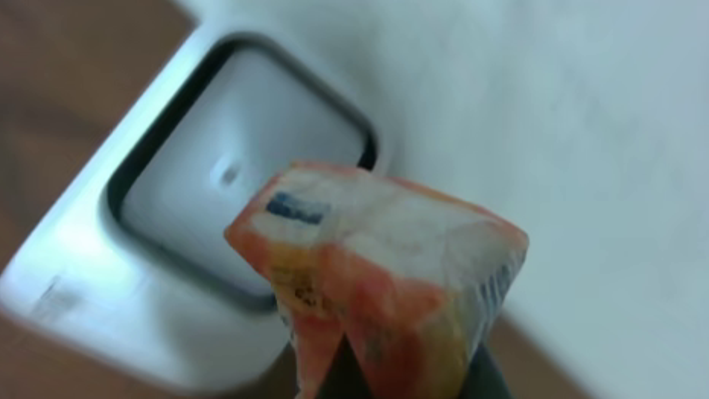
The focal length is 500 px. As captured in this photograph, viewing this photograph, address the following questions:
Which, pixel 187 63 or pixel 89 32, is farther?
pixel 89 32

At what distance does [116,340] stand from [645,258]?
241mm

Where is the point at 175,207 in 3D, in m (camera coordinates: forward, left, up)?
(0.157, 0.054, -0.002)

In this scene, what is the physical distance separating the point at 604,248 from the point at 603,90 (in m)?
0.10

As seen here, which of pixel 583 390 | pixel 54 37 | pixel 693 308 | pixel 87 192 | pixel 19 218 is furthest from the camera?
pixel 583 390

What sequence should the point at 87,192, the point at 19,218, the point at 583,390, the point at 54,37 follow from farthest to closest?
1. the point at 583,390
2. the point at 54,37
3. the point at 19,218
4. the point at 87,192

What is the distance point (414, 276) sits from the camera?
7.8 centimetres

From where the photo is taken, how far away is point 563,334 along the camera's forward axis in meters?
0.33

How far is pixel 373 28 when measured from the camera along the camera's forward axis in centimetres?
22.4

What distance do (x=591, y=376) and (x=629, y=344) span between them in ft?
0.20

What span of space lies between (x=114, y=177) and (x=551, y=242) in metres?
0.22

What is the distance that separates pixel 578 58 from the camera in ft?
0.61

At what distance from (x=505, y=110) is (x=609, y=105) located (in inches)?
1.76

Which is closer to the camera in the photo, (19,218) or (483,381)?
(483,381)

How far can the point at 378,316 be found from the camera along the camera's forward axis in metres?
0.08

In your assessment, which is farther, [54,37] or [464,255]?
[54,37]

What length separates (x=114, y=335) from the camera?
17.5cm

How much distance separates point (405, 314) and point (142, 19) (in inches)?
9.11

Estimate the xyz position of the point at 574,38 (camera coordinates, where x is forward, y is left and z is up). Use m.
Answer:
(0.182, -0.086, 0.063)

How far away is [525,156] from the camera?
23.4 centimetres

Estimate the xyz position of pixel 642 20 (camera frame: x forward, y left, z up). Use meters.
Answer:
(0.165, -0.104, 0.064)

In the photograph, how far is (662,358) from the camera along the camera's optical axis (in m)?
0.29

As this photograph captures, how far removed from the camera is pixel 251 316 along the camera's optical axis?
17.2 cm
